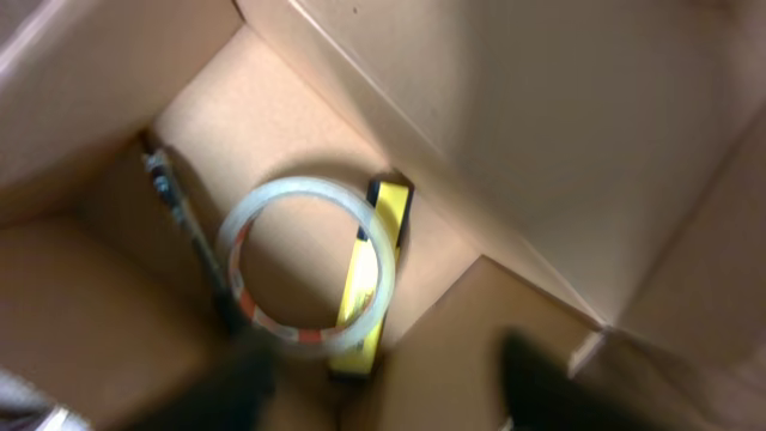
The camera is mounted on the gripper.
**L/R offset to the white tape roll at pixel (330, 340) from the tips?**
Left 26mm

**Give the depth of the white tape roll at pixel (330, 340) relative to the camera.**
202mm

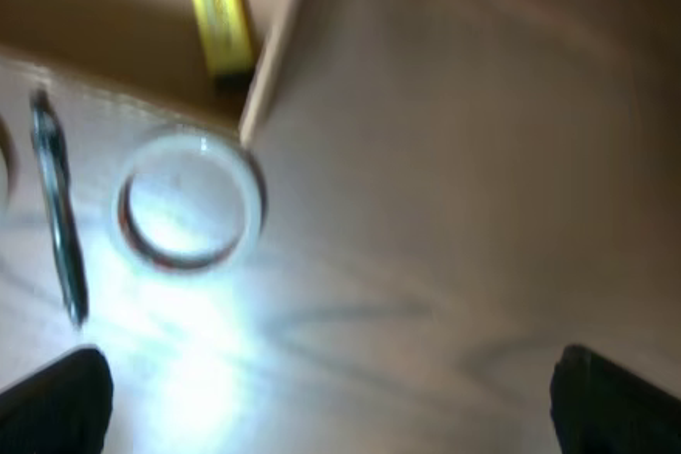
**L/R offset to the dark pen at pixel (47, 132) from the tips?**
Left 165mm

**Give the depth of the dark pen at pixel (47, 132) relative to the camera.**
292mm

